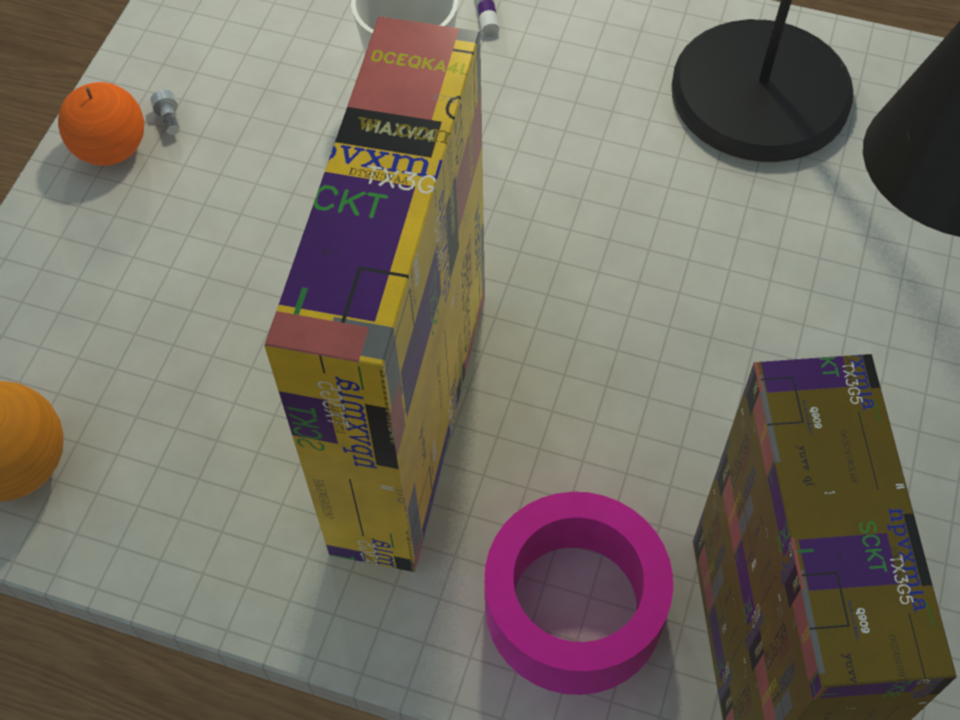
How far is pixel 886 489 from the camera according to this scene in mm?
578

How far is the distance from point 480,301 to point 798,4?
1.401 meters

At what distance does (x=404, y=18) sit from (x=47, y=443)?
0.408m

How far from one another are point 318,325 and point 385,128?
11.9cm

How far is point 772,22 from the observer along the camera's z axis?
1004mm

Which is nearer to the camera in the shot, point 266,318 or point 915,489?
point 915,489

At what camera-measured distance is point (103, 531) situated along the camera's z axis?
32.14 inches

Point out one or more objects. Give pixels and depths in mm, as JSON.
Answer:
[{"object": "box", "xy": [817, 555], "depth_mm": 562}]

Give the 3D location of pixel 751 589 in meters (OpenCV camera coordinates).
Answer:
(0.137, 0.116, 0.651)

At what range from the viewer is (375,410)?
616mm

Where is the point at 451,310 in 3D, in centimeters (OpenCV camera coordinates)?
(-1.7, -2.9, 75.4)

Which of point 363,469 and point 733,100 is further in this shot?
point 733,100

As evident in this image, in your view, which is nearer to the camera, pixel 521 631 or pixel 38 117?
pixel 521 631

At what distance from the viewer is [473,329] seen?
2.855 ft

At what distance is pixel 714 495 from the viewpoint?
72.8 cm

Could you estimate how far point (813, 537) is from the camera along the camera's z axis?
567 millimetres

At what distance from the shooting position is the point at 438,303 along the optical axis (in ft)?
2.303

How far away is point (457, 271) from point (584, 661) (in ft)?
0.767
